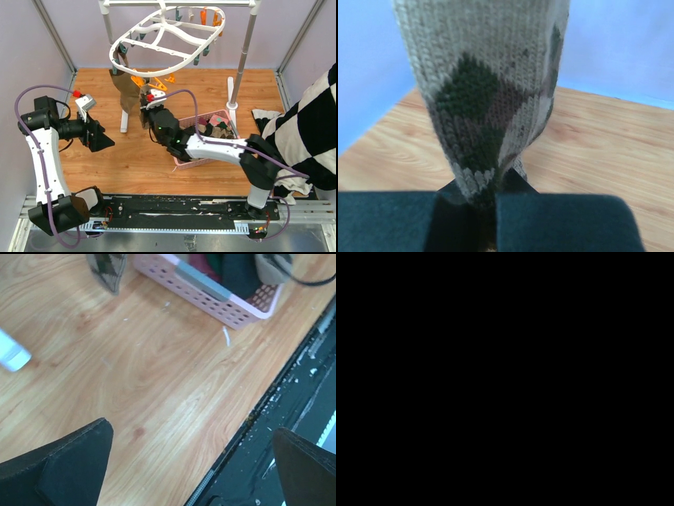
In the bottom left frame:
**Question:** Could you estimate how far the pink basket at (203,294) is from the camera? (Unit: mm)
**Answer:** 406 millimetres

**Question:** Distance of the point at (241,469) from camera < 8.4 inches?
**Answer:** no

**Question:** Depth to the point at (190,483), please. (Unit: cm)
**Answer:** 40.0 centimetres

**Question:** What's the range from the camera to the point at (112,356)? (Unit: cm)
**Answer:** 40.5 centimetres

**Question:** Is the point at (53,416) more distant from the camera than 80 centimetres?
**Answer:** no

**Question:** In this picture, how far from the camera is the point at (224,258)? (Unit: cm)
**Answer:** 38.8 centimetres

